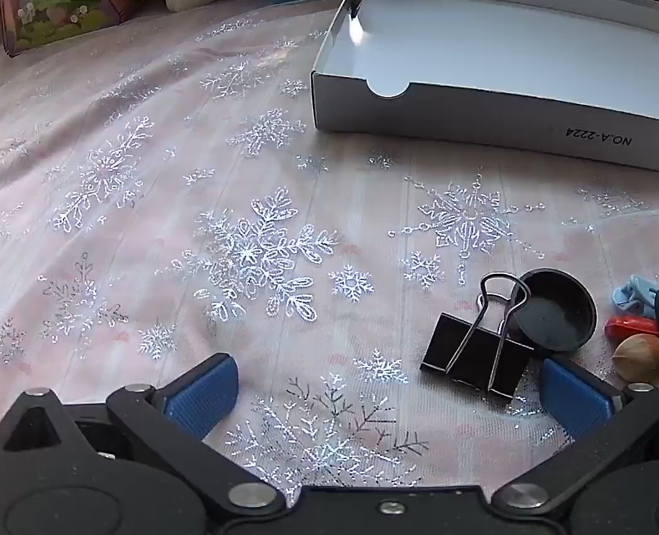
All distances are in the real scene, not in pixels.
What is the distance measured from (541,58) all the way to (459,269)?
0.202 m

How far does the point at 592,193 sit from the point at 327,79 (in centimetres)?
14.0

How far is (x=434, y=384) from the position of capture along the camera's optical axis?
146 mm

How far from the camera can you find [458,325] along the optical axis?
0.149 meters

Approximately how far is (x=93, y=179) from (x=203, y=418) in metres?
0.167

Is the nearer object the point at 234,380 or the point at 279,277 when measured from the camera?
the point at 234,380

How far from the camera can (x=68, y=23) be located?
40.5 cm

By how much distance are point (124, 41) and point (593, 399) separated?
1.441 ft

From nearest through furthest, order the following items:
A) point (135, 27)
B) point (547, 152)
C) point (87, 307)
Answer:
point (87, 307)
point (547, 152)
point (135, 27)

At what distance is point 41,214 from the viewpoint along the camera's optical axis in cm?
21.5

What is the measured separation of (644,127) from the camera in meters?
0.184

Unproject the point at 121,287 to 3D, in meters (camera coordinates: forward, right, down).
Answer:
(0.183, -0.088, 0.009)

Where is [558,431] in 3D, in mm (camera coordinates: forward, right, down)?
(130, 72, 54)

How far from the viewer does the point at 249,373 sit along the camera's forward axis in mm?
155

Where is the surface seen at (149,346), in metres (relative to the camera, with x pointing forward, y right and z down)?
(0.165, -0.069, 0.030)

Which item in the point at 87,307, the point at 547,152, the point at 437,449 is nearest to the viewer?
the point at 437,449

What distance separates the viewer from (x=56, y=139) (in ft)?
0.847

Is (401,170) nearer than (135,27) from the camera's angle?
Yes

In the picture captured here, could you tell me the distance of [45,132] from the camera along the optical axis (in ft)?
0.864

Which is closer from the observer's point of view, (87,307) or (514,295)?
(514,295)

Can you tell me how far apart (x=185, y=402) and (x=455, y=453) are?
0.080 metres

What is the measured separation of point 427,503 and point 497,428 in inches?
3.38

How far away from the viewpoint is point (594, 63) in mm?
273
